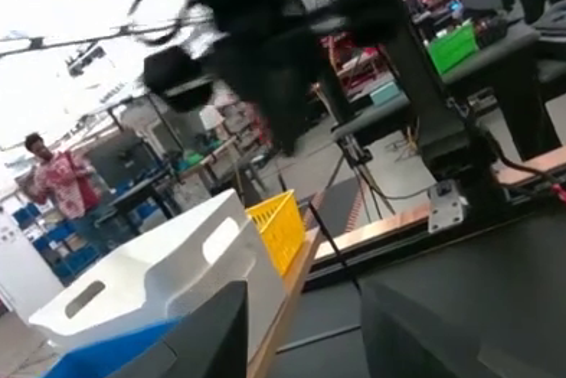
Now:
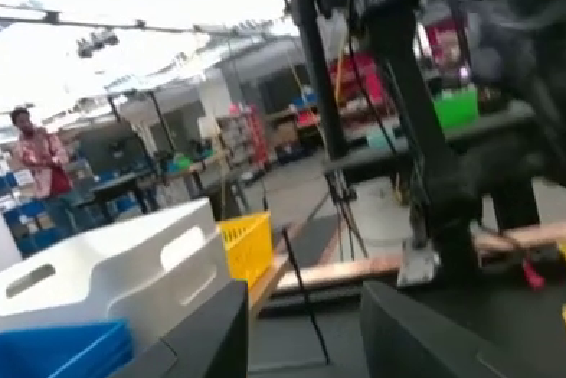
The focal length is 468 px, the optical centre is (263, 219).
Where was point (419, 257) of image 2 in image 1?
[446, 203]
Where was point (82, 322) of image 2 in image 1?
[144, 326]
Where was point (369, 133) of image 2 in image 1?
[371, 89]
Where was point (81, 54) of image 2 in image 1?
[72, 72]
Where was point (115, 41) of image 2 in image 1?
[102, 52]
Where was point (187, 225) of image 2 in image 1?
[220, 218]
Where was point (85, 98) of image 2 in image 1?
[85, 115]
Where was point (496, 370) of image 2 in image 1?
on the gripper
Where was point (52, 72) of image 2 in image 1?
[48, 97]
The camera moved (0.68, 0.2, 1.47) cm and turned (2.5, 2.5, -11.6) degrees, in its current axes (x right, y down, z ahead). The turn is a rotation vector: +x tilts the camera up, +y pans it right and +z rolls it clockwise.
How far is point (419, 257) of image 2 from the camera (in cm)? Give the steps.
Match in image 1: (446, 203)
Lens distortion: small
Without the rotation = (446, 203) rotated by (-2.5, -2.5, 11.6) degrees = (421, 258)
Disparity in x = 421 - 419 = 2 px, too small to triangulate
Depth ≈ 72.9 cm
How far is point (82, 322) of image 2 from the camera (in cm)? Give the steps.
Match in image 1: (144, 326)
Lens distortion: small
Without the rotation = (144, 326) rotated by (-2.5, -2.5, 11.6) degrees = (99, 320)
Disparity in x = 99 - 82 = 17 px
Pixels from centre = 99 - 263 = -164 px
Depth = (focal length * move right - pixels from centre * move ahead) / disparity = (468 * 0.68 - (-164) * 1.47) / 17 = (318.24 - (-241.08)) / 17 = 559.32 / 17 = 32.9 cm
